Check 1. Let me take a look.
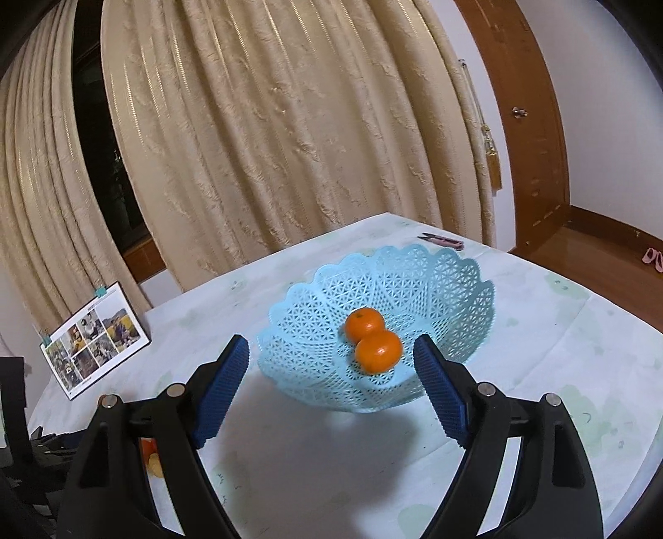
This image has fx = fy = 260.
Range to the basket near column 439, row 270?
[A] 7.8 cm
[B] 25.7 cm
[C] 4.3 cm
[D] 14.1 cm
[B]
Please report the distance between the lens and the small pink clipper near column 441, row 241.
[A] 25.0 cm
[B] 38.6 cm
[B]
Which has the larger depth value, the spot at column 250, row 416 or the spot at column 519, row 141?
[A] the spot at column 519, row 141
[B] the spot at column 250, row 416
[A]
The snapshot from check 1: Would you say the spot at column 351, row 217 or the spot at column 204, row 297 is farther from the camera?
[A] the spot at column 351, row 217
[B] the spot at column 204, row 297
[A]
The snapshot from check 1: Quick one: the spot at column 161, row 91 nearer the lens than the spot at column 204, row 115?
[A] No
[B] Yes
[B]
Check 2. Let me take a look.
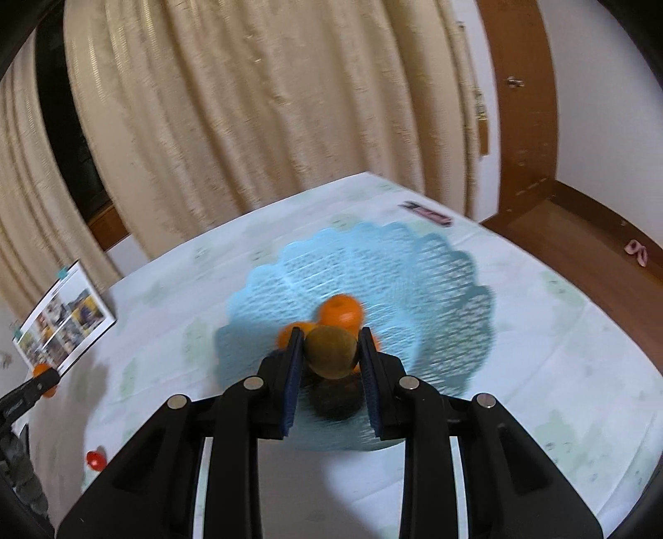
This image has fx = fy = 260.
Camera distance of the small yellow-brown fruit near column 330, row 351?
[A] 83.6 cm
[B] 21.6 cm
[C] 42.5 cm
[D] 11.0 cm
[D]
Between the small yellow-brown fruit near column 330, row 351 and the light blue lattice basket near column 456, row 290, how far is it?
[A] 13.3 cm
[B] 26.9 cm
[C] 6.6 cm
[A]
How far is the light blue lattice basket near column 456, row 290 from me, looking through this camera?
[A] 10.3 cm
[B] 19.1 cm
[B]
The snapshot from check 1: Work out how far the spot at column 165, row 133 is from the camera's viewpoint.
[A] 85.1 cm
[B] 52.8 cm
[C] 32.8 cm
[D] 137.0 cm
[B]
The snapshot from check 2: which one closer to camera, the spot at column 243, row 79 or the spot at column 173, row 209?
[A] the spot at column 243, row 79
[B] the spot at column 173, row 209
[A]
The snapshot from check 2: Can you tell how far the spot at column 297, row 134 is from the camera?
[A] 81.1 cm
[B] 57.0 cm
[B]
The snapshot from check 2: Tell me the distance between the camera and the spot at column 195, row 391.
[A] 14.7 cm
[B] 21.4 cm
[B]
